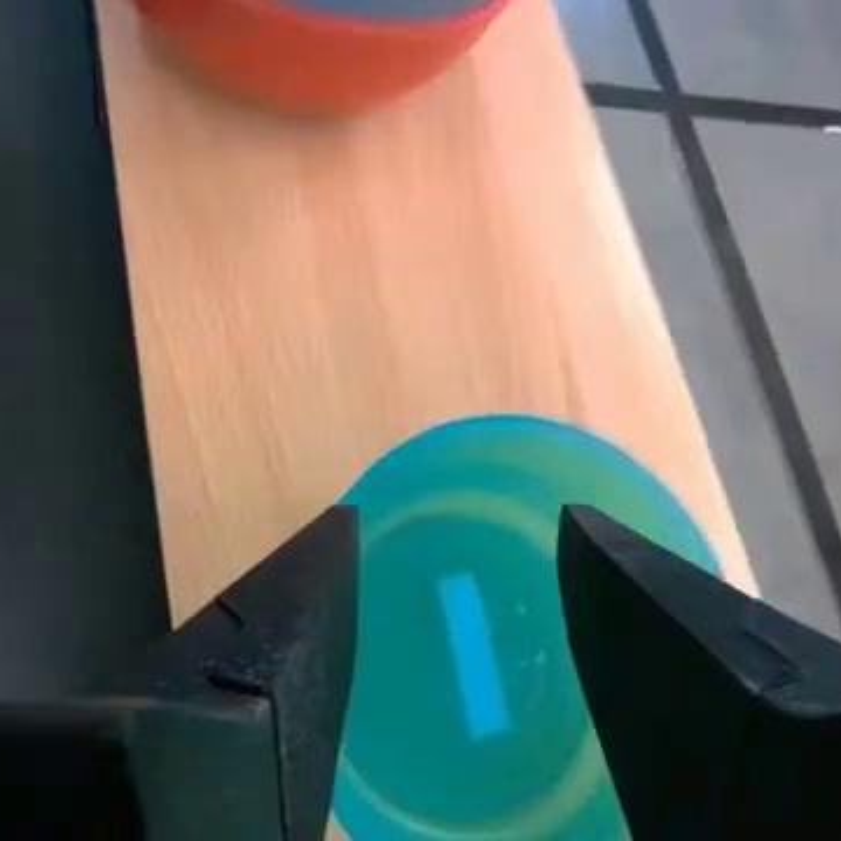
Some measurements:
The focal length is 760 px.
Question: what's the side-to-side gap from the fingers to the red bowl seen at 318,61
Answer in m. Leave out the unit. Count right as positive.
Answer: -0.037

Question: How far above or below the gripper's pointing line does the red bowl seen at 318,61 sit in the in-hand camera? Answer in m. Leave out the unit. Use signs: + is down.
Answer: -0.077

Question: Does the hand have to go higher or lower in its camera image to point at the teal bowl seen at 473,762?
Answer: down

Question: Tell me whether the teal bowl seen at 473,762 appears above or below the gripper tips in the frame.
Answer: below

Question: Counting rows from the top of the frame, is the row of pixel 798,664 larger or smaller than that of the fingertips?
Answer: larger

